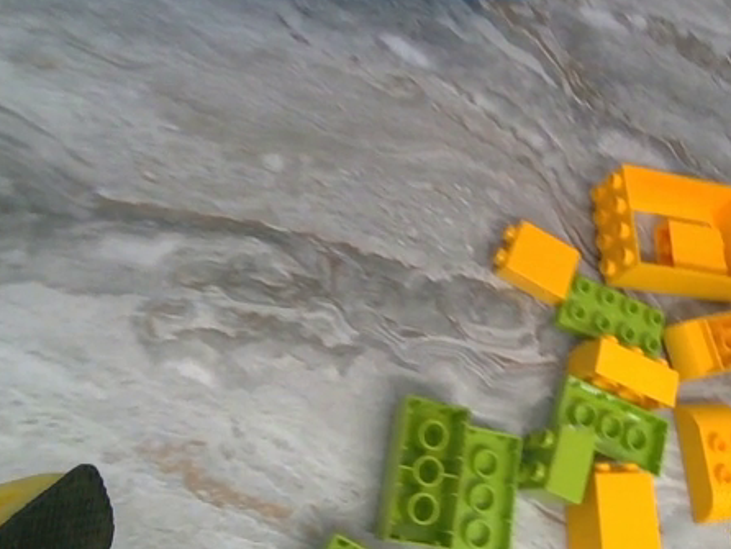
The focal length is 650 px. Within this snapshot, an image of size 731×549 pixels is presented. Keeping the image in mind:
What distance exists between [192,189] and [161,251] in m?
0.036

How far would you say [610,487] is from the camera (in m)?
0.297

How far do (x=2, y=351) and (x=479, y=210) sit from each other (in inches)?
9.59

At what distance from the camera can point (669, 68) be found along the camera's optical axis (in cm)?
44.0

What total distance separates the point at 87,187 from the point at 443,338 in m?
0.189

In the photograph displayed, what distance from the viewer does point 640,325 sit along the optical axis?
1.158ft

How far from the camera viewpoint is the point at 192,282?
311mm

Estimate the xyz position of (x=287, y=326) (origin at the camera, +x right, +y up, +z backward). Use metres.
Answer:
(-0.037, -0.025, -0.316)

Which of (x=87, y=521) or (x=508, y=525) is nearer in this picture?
(x=87, y=521)

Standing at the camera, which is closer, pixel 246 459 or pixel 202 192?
pixel 246 459

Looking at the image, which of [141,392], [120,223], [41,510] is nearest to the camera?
[41,510]

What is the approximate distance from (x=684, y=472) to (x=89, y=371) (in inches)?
12.14

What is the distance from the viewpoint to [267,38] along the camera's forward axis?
36.4cm

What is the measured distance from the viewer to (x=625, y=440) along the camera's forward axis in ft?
1.077

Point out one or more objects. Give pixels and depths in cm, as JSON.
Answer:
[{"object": "small orange brick", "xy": [689, 245], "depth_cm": 37.5}, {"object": "grey table", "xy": [202, 235], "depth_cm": 32.0}]

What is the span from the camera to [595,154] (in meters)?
0.398

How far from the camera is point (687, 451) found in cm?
34.1

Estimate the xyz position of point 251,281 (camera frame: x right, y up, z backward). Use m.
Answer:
(-0.055, -0.003, -0.318)
